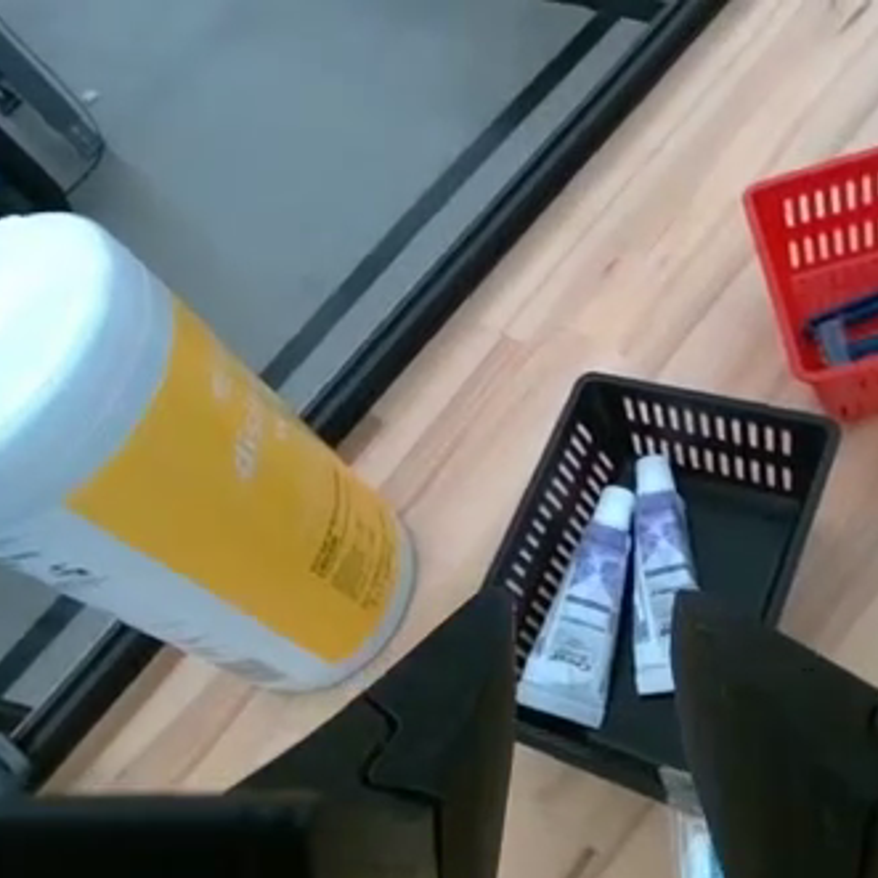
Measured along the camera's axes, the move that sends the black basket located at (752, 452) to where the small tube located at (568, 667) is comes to 77 millimetres to the left, 89 millimetres down and 3 millimetres back.
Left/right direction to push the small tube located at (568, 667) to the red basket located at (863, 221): right.
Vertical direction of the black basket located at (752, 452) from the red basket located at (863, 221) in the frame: down
